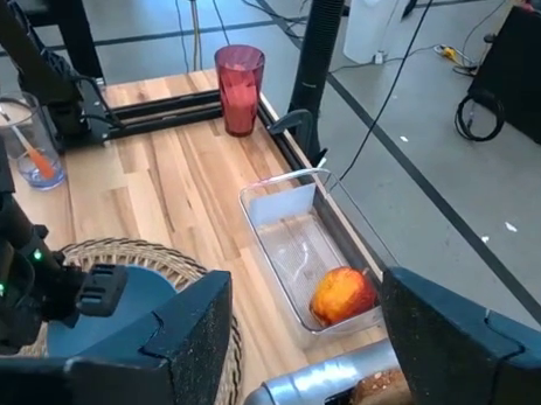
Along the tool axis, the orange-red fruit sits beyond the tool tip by 324 mm.
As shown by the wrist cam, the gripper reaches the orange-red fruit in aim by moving down.
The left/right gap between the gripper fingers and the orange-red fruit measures 78 mm right.
